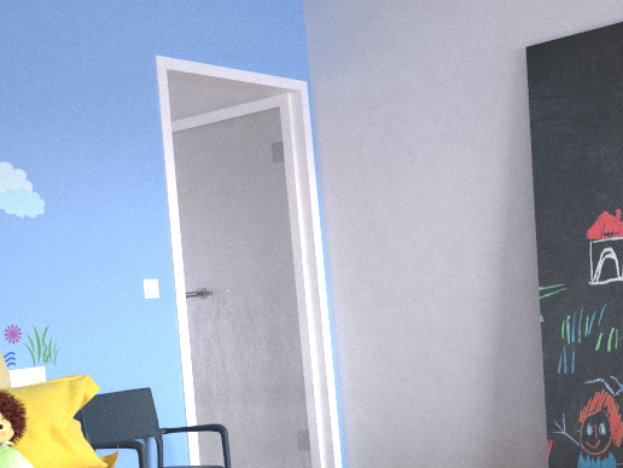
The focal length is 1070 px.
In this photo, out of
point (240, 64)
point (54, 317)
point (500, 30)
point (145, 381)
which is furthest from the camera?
point (240, 64)

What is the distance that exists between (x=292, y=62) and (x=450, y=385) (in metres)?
1.84

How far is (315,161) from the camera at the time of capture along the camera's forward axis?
5.59 meters

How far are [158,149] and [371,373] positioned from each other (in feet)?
5.15

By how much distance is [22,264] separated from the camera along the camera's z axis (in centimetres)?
416

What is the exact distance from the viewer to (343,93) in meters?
5.49

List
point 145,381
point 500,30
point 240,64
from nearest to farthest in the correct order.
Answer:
point 145,381 < point 500,30 < point 240,64

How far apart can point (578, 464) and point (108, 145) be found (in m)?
2.38

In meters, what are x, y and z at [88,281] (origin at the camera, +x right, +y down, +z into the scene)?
(-0.91, 0.19, 4.39)

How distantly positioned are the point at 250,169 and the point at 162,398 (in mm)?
1574

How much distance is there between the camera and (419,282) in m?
5.18

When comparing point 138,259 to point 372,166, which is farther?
point 372,166

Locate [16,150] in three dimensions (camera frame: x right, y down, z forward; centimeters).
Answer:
(-115, -32, 420)

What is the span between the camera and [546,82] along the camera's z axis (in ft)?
15.4

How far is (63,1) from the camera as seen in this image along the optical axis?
4.47 metres

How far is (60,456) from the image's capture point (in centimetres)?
330

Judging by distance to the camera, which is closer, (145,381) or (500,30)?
(145,381)

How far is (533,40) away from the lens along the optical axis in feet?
15.7

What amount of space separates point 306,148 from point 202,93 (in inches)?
37.1

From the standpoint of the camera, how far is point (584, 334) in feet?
14.6

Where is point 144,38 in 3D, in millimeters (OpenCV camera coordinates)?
(-740, -866, 4784)

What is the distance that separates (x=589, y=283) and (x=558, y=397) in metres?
0.50

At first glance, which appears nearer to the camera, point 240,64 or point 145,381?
point 145,381
